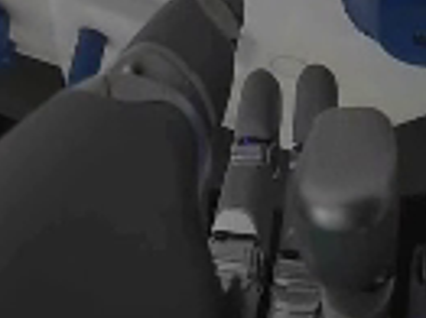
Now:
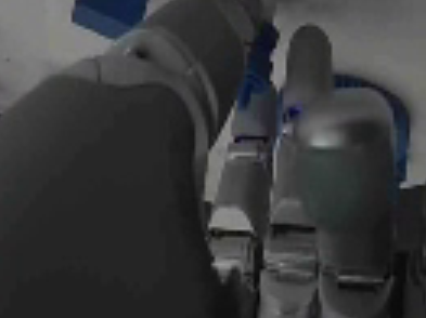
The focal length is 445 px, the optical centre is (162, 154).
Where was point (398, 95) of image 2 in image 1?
out of view
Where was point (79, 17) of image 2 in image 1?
out of view
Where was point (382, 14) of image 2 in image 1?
out of view
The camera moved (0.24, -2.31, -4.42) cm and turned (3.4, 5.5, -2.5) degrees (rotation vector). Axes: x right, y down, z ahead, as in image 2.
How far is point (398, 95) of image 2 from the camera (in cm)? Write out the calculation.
Match in image 1: out of view, so can't triangulate
Depth by eye: about 16.1 cm
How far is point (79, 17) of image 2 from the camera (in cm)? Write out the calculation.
Match in image 1: out of view, so can't triangulate
Depth by eye: about 13.4 cm
